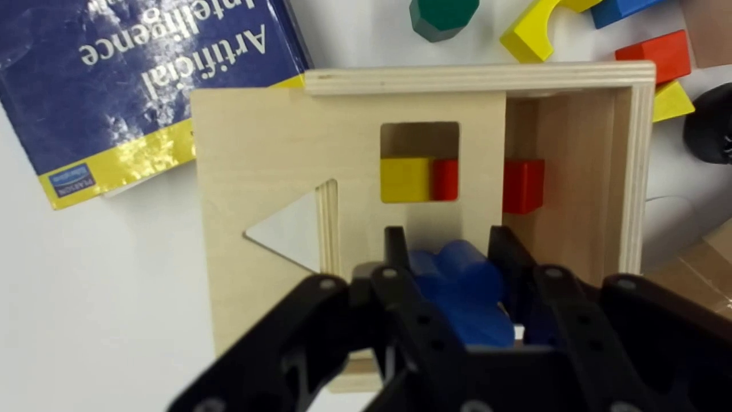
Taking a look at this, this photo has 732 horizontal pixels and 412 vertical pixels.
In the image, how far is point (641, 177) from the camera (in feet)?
0.590

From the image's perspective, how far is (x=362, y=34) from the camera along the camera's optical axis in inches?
11.82

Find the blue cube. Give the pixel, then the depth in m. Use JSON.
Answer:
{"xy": [464, 292], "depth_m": 0.154}

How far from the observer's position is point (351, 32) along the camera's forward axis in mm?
300

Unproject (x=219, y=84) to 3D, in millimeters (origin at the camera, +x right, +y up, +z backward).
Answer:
(-92, 75, -256)

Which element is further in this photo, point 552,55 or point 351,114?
point 552,55

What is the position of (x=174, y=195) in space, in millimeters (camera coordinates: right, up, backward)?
(-148, 9, -319)

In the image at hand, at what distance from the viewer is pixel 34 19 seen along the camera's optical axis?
0.247m

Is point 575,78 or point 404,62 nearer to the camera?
point 575,78

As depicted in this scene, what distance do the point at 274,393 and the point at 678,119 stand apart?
1.169 feet

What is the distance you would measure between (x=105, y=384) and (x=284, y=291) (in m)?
0.260

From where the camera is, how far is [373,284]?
121mm

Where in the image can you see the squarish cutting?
(420,140)

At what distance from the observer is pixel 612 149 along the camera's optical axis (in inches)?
7.43

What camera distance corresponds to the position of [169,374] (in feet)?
1.137

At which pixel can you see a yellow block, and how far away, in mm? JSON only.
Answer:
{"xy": [406, 180], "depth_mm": 272}

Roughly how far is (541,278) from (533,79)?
83mm

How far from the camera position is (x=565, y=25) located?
301 millimetres

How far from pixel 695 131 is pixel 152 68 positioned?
37.1cm

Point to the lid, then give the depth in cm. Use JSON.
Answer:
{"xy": [357, 149], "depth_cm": 17.8}

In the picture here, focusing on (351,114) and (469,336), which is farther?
(351,114)
